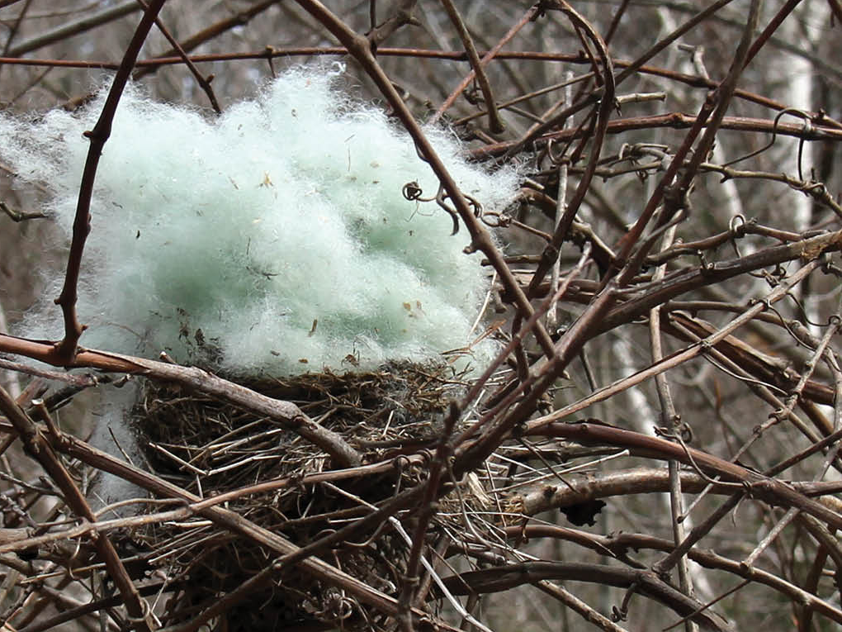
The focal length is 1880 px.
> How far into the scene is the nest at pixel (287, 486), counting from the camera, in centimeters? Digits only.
49.6
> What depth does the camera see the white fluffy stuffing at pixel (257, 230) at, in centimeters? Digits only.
56.6
